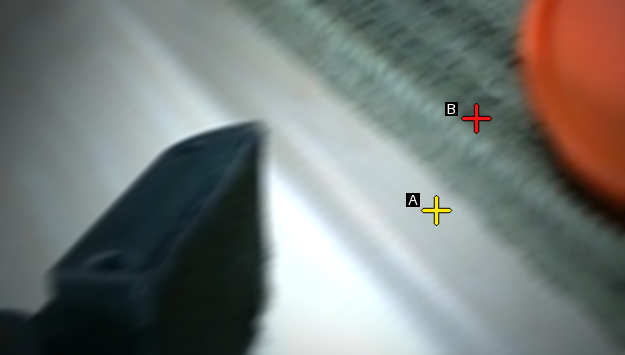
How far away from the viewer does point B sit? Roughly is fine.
296 millimeters

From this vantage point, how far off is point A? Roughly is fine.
290 millimeters

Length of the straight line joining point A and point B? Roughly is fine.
38 millimeters

